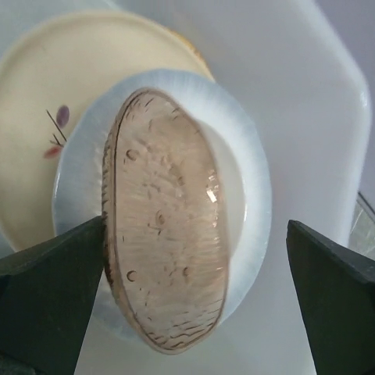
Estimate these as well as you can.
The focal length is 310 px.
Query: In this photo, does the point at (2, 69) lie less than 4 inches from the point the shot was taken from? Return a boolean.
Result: False
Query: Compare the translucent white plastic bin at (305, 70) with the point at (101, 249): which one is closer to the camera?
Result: The point at (101, 249)
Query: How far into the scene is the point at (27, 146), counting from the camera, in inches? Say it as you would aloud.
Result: Eight inches
